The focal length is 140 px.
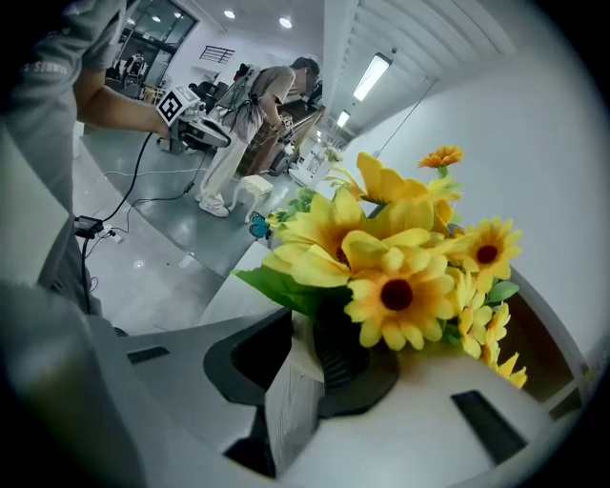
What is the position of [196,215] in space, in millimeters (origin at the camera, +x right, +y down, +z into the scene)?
(-944, -222, 1058)

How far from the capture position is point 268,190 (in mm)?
1335

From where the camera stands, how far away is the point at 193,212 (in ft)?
3.485

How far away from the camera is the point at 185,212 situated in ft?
3.284

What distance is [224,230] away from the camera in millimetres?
1155

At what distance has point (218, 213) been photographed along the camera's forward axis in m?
1.200

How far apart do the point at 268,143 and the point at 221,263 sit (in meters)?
1.990

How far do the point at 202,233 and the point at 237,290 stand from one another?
32.66 inches

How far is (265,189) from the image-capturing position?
1.291 meters

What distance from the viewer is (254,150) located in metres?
2.036

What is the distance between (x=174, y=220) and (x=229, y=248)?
498 mm

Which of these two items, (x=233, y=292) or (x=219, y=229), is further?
(x=219, y=229)

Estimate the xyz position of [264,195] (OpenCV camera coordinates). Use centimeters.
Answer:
(-40.5, -44.5, 133.3)

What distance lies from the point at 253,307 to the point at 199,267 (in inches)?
25.37

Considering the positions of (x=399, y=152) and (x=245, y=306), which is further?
(x=399, y=152)

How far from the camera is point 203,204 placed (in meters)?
1.124
